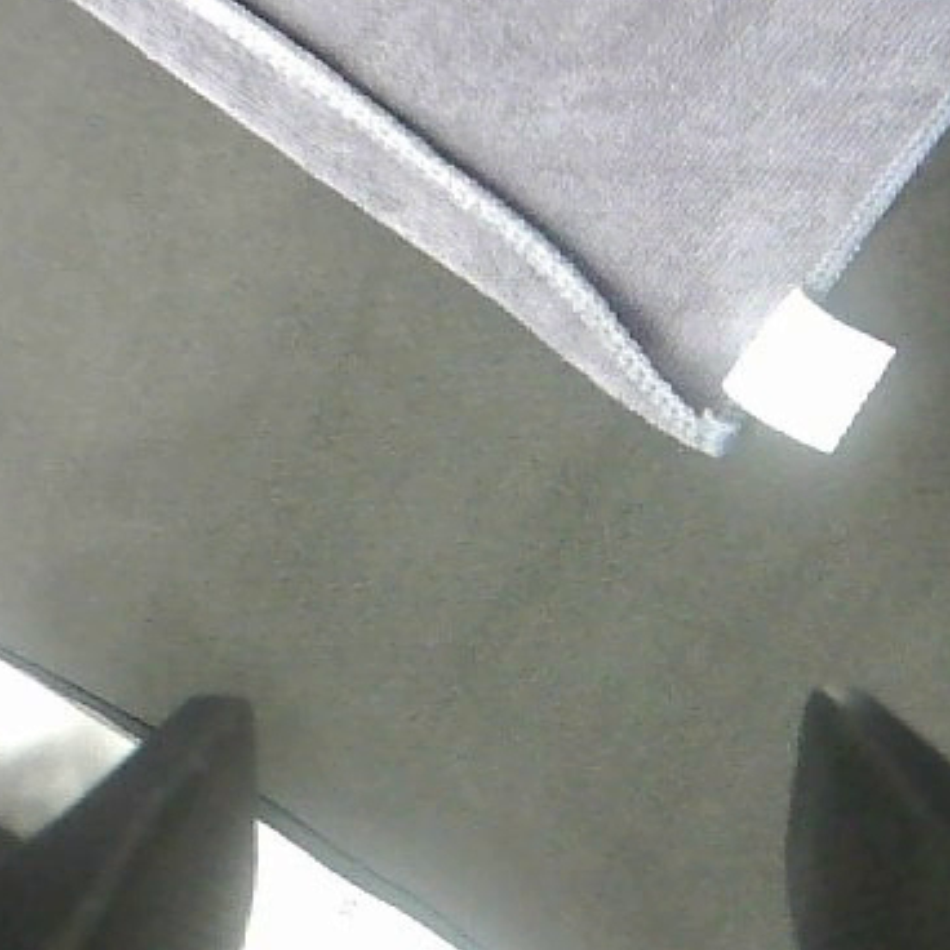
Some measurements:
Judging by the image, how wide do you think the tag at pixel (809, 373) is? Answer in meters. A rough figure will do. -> For the tag at pixel (809, 373), the width is 0.03 m.
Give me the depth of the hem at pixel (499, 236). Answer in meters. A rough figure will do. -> The estimated depth of the hem at pixel (499, 236) from the camera is 0.27 m.
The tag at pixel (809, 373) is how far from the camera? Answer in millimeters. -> Measured from the camera, the tag at pixel (809, 373) is 267 mm away.
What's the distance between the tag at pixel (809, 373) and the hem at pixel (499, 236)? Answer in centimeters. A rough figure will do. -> The straight-line distance between the tag at pixel (809, 373) and the hem at pixel (499, 236) is 7 cm.
